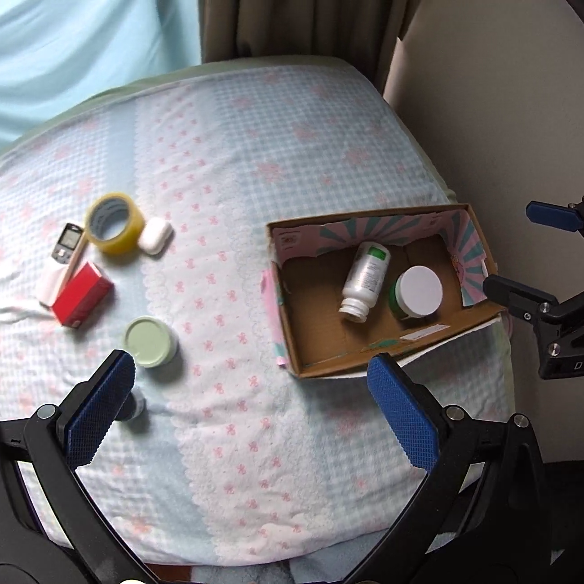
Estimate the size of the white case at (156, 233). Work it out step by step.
Physical size ≈ 6.1 cm
Edge pixels: (146, 254), (164, 218)
Apparent size = √((164 - 146)² + (254 - 218)²) = 40 px
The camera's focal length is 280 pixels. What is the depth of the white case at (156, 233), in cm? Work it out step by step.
Distance from the camera = focal length × physical size / apparent size = 280 × 6.1 / 40 = 42.7 cm
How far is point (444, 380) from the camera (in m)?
0.327
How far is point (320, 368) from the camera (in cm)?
27.4
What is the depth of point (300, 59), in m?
0.575
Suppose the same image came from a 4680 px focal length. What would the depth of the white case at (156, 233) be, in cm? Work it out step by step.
Distance from the camera = focal length × physical size / apparent size = 4680 × 6.1 / 40 = 713.7 cm
